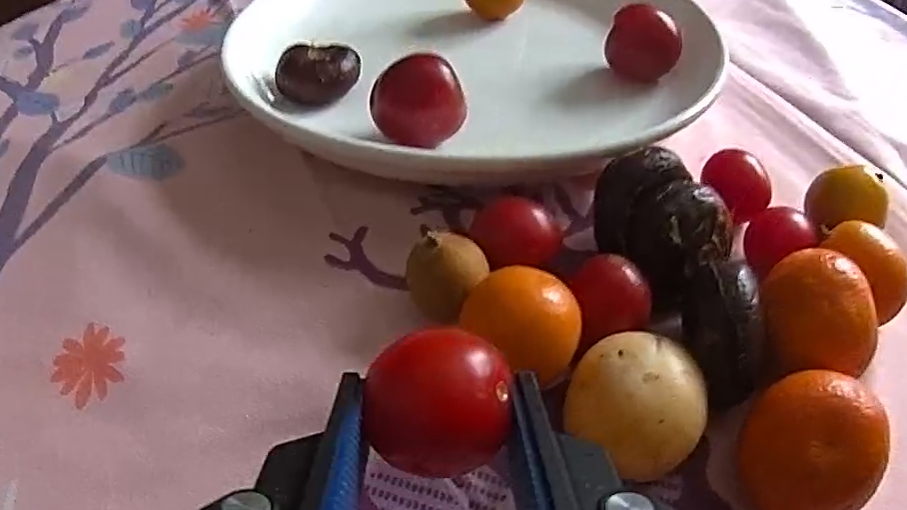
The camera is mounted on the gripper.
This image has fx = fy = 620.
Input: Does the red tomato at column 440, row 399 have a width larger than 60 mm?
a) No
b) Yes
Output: a)
